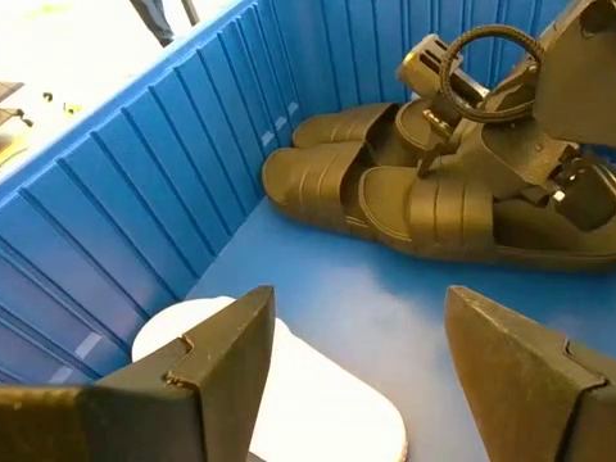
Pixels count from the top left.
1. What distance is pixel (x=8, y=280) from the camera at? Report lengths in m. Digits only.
0.282
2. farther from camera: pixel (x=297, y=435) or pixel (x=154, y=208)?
pixel (x=154, y=208)
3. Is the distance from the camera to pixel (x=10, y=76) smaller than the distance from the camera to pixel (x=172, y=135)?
no
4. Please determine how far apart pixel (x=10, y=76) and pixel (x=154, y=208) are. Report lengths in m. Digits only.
4.011
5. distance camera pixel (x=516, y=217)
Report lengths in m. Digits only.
0.361
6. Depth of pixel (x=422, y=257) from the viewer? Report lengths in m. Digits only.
0.382
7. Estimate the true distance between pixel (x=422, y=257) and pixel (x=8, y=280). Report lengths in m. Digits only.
0.323
